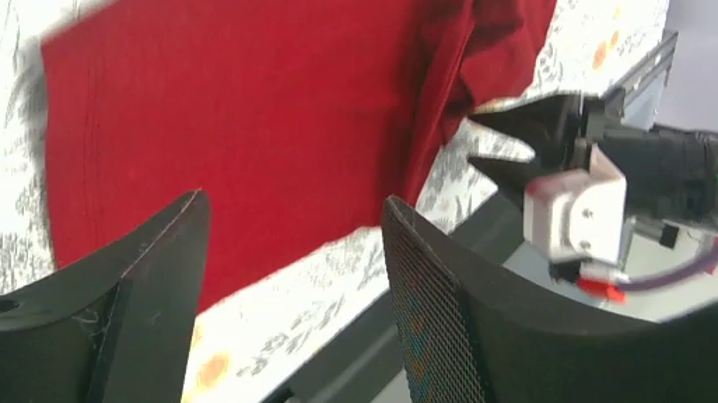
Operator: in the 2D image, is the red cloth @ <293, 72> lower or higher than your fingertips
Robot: Higher
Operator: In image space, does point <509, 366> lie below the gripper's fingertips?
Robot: Yes
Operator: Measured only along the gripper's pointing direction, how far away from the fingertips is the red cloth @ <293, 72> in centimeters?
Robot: Around 15.0cm
